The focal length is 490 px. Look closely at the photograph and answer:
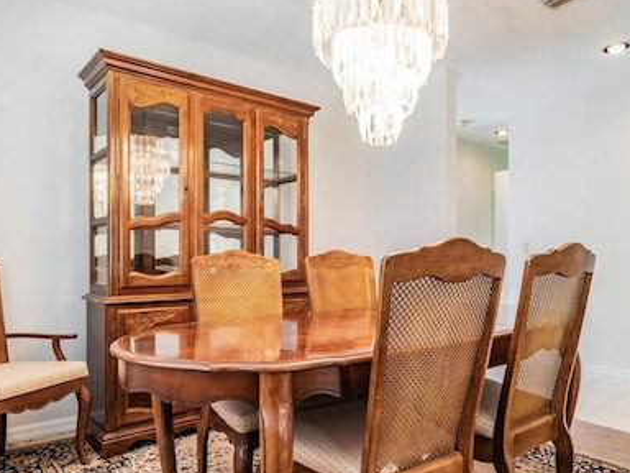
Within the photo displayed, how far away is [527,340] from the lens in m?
1.45

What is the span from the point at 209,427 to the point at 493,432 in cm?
110

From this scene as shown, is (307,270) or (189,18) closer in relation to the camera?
(307,270)

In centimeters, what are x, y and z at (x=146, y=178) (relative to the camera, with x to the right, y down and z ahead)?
(-91, -31, 283)

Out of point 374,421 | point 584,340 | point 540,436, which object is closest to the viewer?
point 374,421

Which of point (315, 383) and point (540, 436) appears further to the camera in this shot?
point (540, 436)

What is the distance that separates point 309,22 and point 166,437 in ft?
8.61

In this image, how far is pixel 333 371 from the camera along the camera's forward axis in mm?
1317

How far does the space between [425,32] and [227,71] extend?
6.58 feet

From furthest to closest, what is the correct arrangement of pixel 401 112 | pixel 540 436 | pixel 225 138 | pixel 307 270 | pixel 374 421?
pixel 225 138 > pixel 307 270 > pixel 401 112 > pixel 540 436 > pixel 374 421

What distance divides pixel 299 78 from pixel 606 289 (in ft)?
10.3

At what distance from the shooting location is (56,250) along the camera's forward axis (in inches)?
118

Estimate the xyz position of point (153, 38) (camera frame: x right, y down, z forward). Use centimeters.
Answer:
(-104, -128, 341)

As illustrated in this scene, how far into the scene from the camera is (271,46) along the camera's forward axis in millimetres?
3628

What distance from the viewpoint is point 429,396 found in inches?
49.3

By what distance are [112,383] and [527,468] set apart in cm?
210

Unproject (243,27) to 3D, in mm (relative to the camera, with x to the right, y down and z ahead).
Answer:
(-447, -1348, 3336)

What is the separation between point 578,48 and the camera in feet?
11.3

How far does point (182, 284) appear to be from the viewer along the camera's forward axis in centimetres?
288

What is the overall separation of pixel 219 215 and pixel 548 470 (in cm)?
224

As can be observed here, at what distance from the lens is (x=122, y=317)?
103 inches

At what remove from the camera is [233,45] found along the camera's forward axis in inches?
142

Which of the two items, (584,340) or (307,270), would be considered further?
(584,340)
